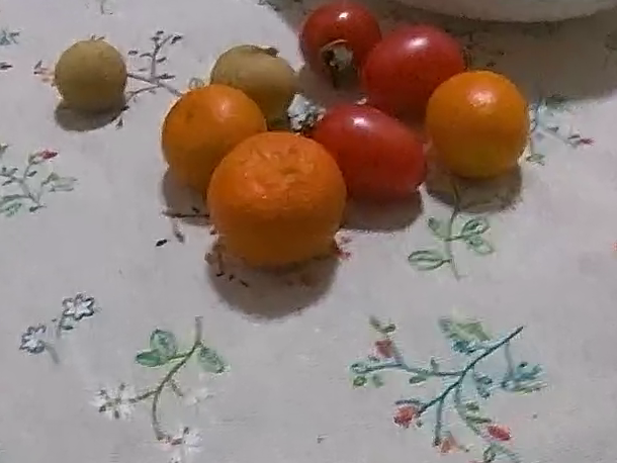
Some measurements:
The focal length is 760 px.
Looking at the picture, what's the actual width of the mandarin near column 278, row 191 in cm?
3.5cm

